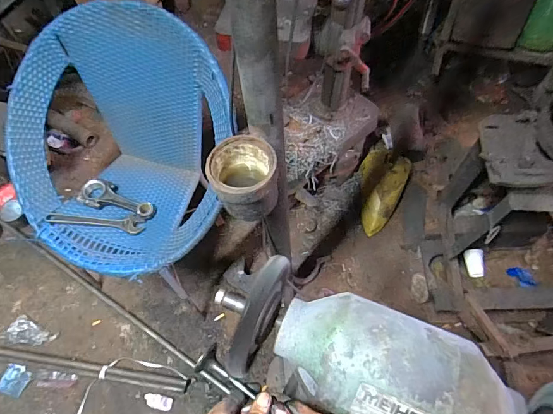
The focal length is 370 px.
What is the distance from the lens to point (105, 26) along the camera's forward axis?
1049 mm

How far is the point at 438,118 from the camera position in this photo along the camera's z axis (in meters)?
1.98

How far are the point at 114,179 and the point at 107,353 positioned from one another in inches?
27.12

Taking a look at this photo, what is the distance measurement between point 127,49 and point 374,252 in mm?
1195

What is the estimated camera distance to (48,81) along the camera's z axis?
113.8cm

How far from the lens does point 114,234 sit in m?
1.16

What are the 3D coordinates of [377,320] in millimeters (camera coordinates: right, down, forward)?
(108, 121, 392)

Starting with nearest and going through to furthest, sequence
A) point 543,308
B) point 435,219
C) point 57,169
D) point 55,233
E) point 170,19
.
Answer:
point 170,19
point 55,233
point 543,308
point 435,219
point 57,169

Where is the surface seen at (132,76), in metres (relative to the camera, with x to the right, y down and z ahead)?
(-0.446, -0.405, 1.133)

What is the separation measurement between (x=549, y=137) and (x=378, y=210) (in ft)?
2.46

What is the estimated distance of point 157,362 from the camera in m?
1.38

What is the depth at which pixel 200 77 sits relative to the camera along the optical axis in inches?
40.30

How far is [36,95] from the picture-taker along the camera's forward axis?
114.3 centimetres

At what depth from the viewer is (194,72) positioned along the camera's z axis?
1021mm

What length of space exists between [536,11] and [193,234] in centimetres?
225.4

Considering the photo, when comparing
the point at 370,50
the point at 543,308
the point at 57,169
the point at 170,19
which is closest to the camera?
the point at 170,19

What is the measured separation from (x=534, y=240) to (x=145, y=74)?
1.61 metres

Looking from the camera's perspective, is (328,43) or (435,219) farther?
(435,219)

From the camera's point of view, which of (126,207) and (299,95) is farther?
(299,95)

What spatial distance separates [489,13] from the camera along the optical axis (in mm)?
1753

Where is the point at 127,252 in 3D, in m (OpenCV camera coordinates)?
(-0.454, 0.138, 1.116)

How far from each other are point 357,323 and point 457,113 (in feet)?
6.34

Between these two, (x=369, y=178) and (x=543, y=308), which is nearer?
(x=543, y=308)
